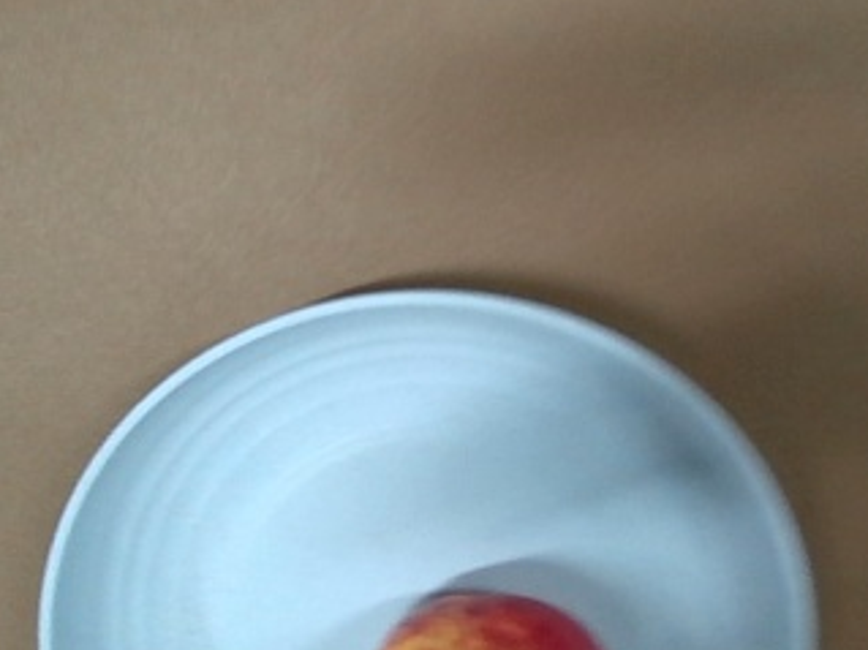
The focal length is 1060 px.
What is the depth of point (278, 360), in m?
0.258
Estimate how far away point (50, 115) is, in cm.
25.4
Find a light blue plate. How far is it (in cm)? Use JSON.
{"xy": [292, 507], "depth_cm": 27.9}
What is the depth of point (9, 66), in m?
0.250
